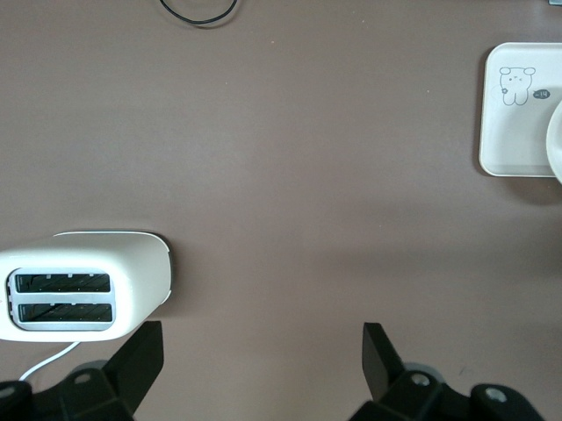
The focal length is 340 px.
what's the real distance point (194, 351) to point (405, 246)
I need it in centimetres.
43.1 centimetres
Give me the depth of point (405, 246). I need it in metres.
0.608 metres
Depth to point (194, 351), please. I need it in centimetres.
62.9 centimetres
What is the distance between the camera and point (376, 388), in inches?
4.9 inches
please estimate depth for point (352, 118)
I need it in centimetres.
58.7 centimetres
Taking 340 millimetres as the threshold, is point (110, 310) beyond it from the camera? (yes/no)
yes
